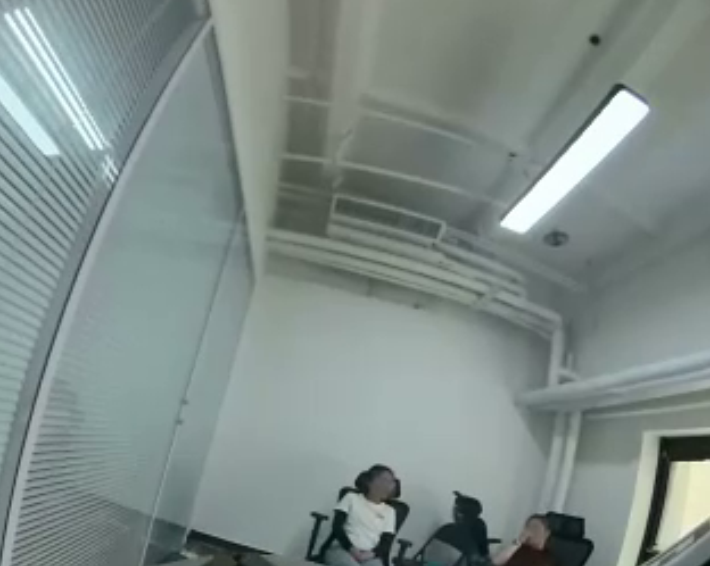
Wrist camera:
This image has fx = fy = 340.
- When you look at this picture and think about how far things are from the camera, which would you say is nearer, point 413,210 or point 399,151?
a) point 399,151 b) point 413,210
- a
- How far does point 538,298 lie from the point of view of this shot?
a) 2.32 metres b) 6.99 metres c) 4.84 metres d) 3.35 metres
- d
- Work out whether point 472,289 or point 67,128 is the more distant one.
a) point 67,128 b) point 472,289
- b
- Which one is more in the foreground, point 174,360 or point 444,273?
a) point 174,360 b) point 444,273
- a
